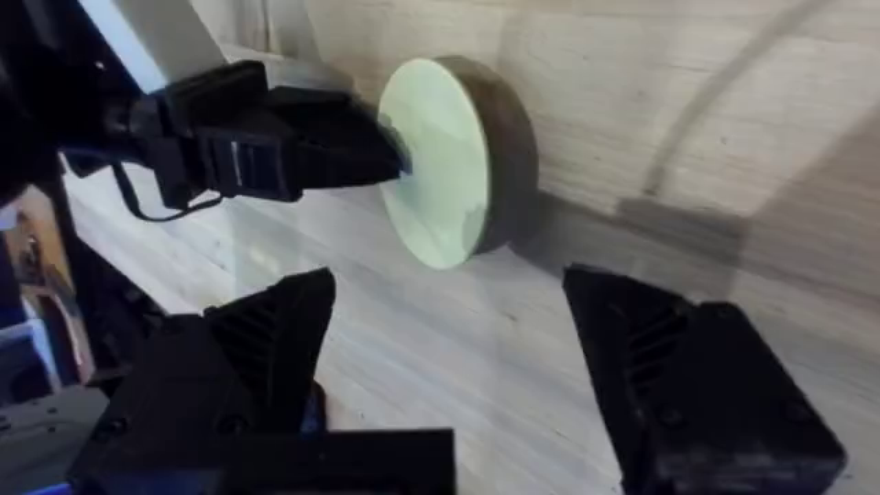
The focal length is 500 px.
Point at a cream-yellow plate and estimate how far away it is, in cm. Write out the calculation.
Pixel: (437, 194)
Opposite edges: (433, 60), (437, 268)
Span in the image = sqrt((437 - 433)^2 + (268 - 60)^2) = 208 px
True span: about 11.2 cm
Distance from the camera = focal length * true span / span in the image = 500 * 11.2 / 208 = 26.9 cm
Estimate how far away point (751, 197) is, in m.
0.20
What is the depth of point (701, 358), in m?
0.13
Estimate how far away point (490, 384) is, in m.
0.33
